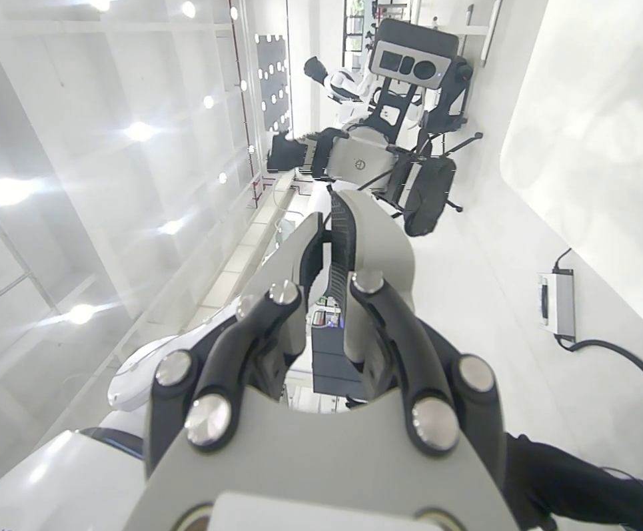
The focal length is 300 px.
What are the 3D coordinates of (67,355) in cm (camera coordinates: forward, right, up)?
(419.9, -329.8, -110.5)

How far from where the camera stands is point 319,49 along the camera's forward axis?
5.690 metres

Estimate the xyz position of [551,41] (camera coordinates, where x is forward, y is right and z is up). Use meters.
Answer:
(0.338, 0.303, 0.293)

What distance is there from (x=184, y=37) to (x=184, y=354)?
623.2 centimetres

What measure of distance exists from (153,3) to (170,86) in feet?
3.798

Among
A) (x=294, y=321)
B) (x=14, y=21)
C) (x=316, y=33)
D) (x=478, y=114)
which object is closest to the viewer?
(x=294, y=321)

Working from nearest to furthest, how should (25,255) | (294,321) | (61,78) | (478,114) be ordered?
(294,321) → (478,114) → (61,78) → (25,255)

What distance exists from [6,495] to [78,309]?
480.8 centimetres

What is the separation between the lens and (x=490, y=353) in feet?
6.432

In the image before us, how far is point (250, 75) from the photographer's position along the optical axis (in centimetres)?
599.8

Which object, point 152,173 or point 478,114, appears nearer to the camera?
point 478,114

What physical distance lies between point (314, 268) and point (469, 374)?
0.197 ft

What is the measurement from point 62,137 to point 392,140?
4.575 metres

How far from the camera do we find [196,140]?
16.678 feet

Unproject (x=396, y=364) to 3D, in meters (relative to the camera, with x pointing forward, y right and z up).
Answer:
(0.075, 0.018, -0.022)

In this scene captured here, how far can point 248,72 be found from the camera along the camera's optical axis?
19.511ft

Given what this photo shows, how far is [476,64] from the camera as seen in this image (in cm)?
224.4

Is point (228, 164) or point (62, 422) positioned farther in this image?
point (228, 164)

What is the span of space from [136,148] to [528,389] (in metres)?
5.122

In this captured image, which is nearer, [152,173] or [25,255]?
[25,255]

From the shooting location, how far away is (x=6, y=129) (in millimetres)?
3031

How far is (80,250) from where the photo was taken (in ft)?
13.225

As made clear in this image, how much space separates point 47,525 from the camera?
333mm
